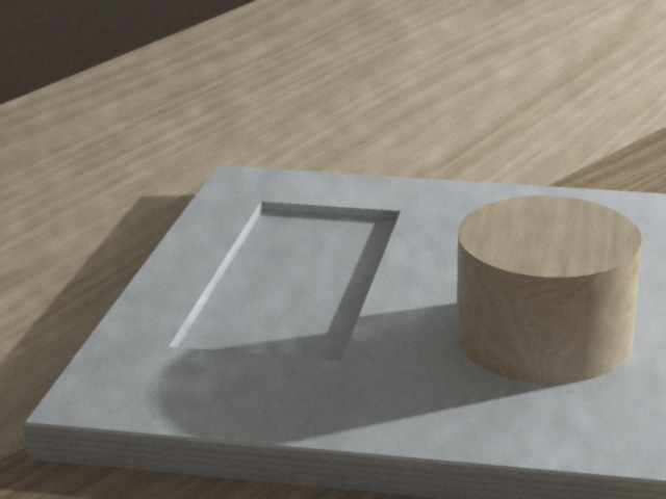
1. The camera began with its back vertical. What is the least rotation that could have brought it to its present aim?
27 deg
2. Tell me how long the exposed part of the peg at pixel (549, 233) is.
1 in
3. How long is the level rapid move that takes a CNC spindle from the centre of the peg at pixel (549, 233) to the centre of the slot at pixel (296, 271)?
3 in
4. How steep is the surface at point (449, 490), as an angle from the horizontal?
90 deg
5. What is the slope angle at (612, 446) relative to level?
0 deg
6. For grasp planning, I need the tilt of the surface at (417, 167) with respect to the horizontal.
0 deg
